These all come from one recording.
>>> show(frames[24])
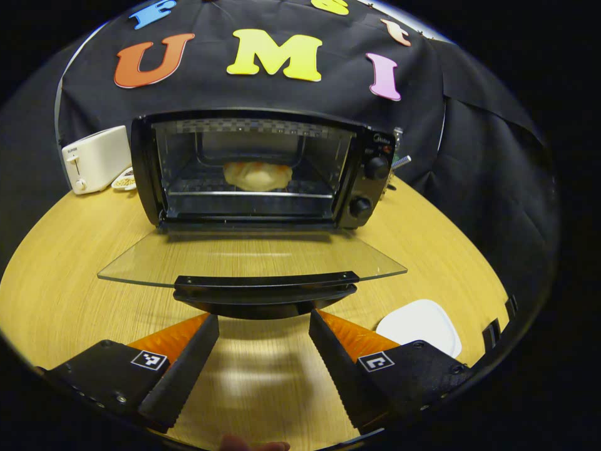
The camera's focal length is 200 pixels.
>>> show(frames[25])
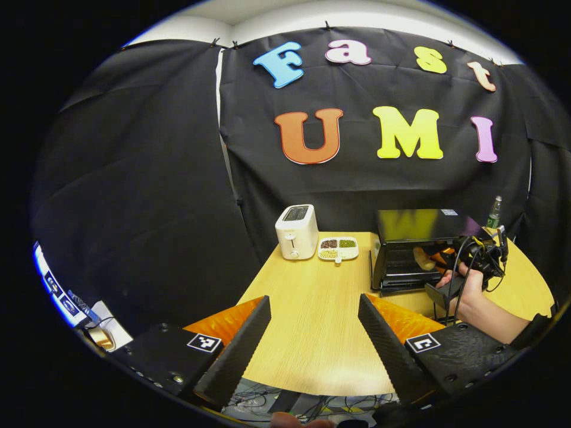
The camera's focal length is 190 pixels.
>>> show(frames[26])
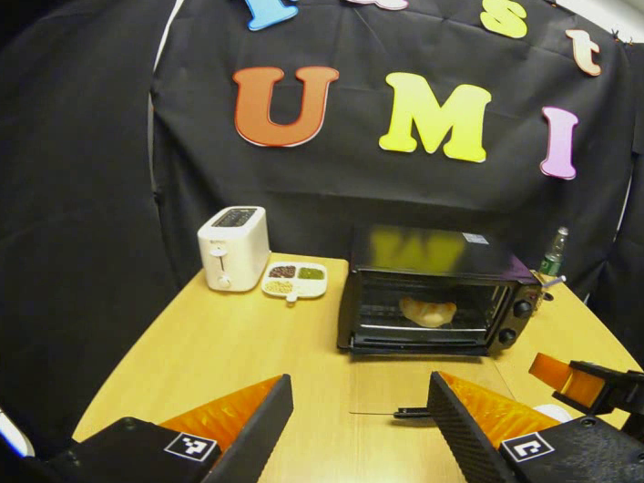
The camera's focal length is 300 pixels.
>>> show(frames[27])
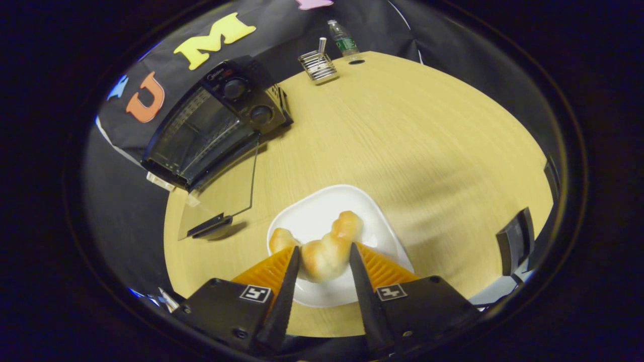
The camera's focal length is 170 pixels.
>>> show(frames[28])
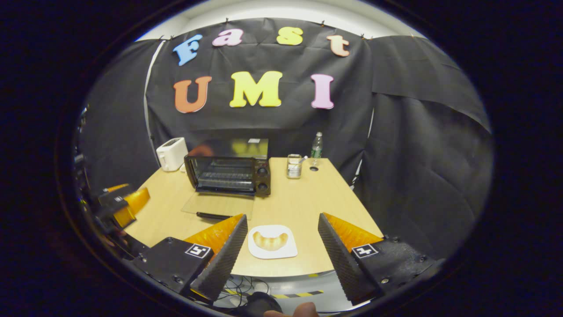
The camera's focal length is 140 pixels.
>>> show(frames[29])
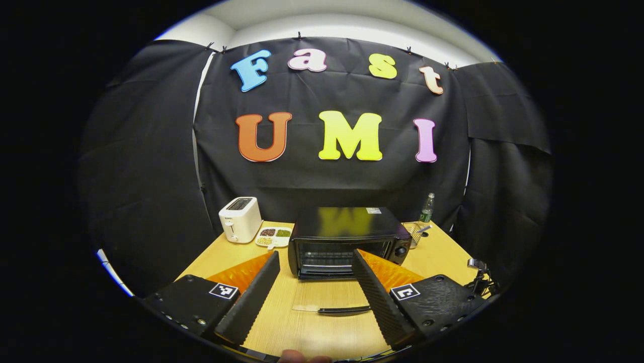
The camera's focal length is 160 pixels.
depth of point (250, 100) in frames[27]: 22 centimetres
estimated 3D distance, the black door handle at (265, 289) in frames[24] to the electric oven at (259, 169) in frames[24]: 18 centimetres
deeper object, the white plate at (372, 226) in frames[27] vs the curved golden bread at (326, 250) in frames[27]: The white plate
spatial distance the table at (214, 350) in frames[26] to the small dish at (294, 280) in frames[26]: 27 centimetres
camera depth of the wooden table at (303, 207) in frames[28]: 52 centimetres
